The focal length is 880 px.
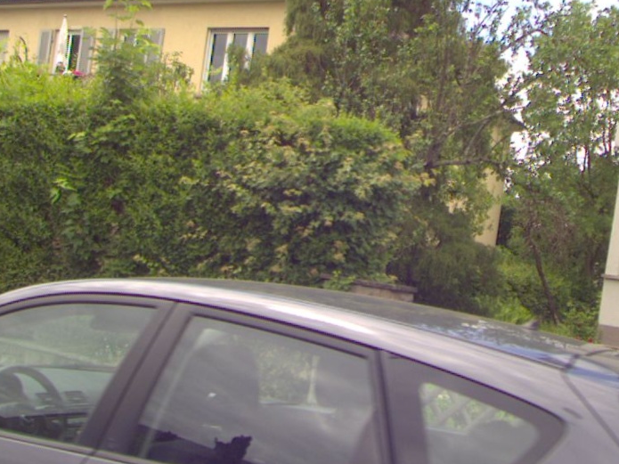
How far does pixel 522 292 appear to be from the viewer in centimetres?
2288

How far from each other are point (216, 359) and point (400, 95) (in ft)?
33.6

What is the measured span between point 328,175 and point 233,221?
0.87 metres

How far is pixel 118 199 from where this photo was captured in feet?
24.4

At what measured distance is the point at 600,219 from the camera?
26497 mm

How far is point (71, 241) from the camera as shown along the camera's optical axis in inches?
303

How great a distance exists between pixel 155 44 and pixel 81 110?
0.89 metres

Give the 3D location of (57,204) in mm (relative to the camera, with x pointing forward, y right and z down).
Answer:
(7727, -2185, -223)

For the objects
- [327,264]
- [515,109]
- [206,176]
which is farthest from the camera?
[515,109]

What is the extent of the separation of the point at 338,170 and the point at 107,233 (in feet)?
7.57

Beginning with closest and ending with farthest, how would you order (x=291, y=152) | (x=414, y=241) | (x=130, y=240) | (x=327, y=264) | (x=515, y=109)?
(x=291, y=152)
(x=327, y=264)
(x=130, y=240)
(x=414, y=241)
(x=515, y=109)

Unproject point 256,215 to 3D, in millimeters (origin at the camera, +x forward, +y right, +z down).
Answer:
(6613, -396, -115)

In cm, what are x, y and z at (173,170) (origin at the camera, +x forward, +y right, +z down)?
(701, -108, -46)

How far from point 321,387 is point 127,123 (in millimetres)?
4781

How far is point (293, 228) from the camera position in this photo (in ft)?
21.2

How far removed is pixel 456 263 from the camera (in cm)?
1208

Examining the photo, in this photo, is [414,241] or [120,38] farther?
[414,241]

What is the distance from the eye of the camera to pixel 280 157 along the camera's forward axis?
648cm

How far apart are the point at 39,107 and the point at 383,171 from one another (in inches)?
131

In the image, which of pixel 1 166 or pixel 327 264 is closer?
pixel 327 264

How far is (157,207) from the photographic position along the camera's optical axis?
710 centimetres

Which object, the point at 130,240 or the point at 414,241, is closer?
the point at 130,240

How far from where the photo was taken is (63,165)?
7.58 m
